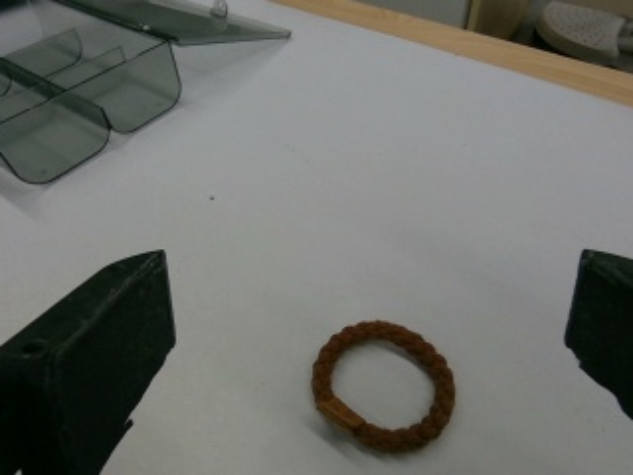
the depth at the table near [465, 179]?
[A] 103.6 cm
[B] 50.3 cm
[C] 24.4 cm
C

i need the depth for pixel [533, 137]
[A] 14.3 cm
[B] 26.7 cm
B

Out of pixel [505, 192] and pixel [20, 402], which one is the farther away?
[A] pixel [20, 402]
[B] pixel [505, 192]
B

How much farther away does pixel [481, 24] sit than pixel [558, 420]?
[A] 455.6 cm
[B] 902.6 cm
[C] 116.1 cm
[D] 230.0 cm
C

Find the distance between pixel [291, 319] and the camera.
[A] 18.8 cm
[B] 31.1 cm
A

